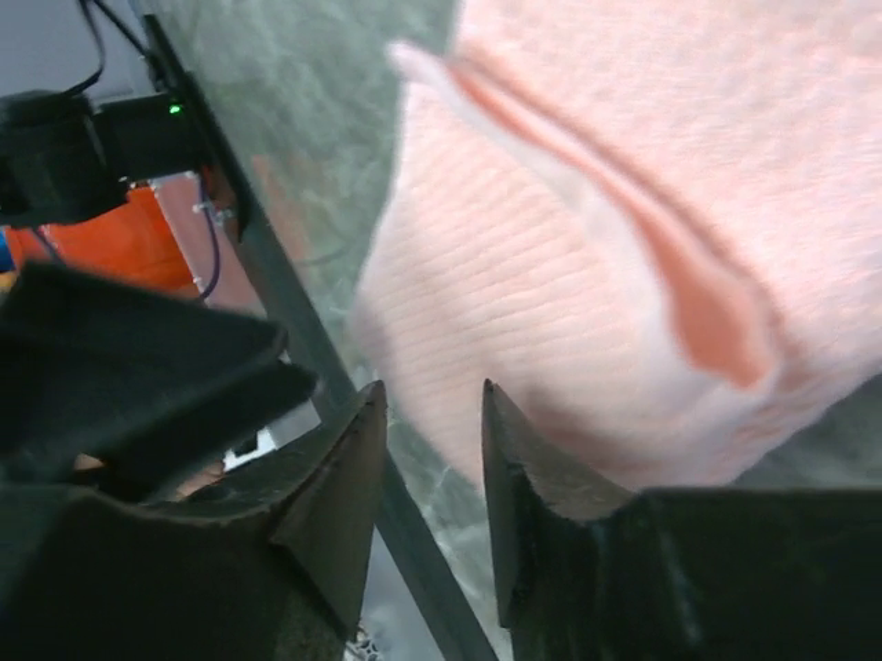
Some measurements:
Looking at this frame, should the TCP go left to align with the pink towel at pixel (629, 233)? -> Nope.
How far is the pink towel at pixel (629, 233) from where the picture was taken, in mm? No need to be exact. -> ~112 mm.
